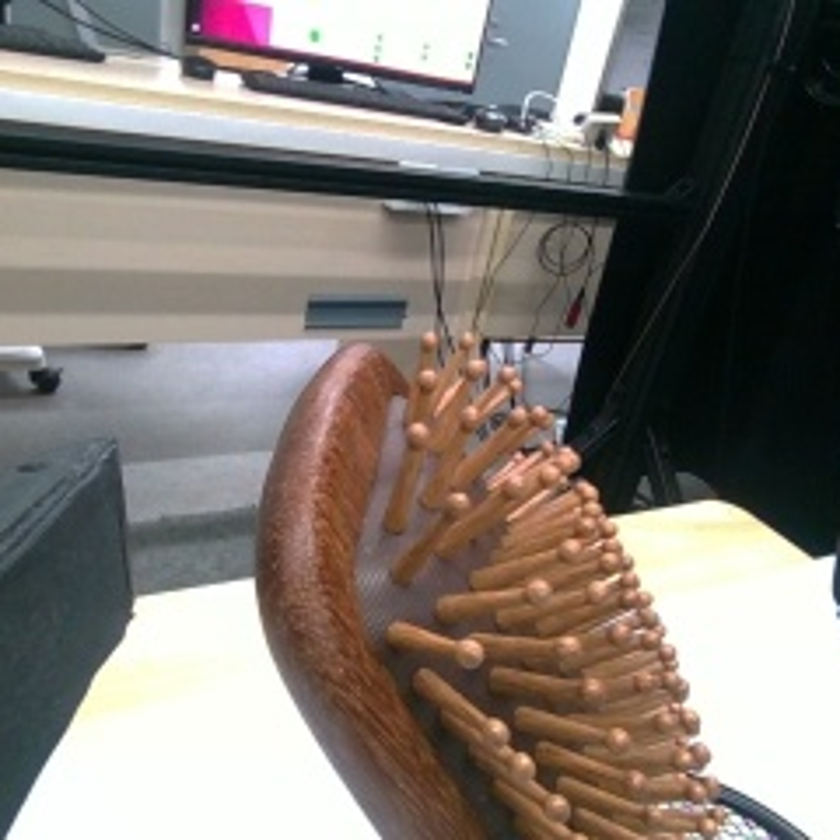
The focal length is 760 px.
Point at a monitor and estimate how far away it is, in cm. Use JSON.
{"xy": [390, 40], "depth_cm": 154.7}
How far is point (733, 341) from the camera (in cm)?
138.0
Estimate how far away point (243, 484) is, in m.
1.568
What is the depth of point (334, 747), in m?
0.083
